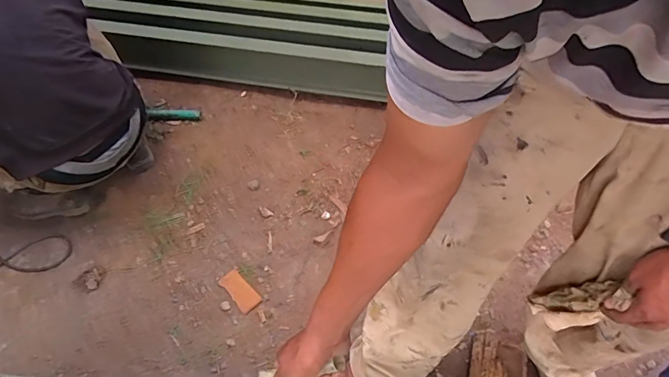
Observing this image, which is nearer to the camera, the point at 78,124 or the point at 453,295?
the point at 453,295

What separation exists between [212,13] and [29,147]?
37.15 inches

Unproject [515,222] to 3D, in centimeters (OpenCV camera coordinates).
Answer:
(25.1, 4.7, 59.3)

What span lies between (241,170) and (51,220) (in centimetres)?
56.5

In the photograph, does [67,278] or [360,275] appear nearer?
[360,275]

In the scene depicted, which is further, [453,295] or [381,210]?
[453,295]

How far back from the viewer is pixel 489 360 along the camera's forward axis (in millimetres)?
962

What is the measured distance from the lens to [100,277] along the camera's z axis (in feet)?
3.690

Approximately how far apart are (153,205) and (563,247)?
120.8 centimetres

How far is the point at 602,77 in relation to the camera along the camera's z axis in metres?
0.264

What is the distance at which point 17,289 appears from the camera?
110.4 centimetres

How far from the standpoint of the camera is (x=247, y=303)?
1.081m

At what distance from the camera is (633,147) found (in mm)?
482

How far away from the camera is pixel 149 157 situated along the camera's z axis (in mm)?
1381

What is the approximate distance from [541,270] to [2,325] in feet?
4.588

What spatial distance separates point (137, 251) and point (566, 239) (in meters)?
1.202

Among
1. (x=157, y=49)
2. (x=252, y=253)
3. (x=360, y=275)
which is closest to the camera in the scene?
(x=360, y=275)

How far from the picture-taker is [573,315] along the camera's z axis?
0.665 meters

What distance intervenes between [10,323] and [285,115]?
3.333ft

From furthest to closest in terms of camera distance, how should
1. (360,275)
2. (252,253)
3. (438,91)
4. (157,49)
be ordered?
(157,49) > (252,253) > (360,275) > (438,91)

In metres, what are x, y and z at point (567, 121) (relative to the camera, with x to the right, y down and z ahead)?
(0.269, -0.077, 0.494)

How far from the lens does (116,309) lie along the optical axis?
1054mm

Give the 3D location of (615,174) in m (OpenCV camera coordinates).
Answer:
(0.336, -0.017, 0.512)
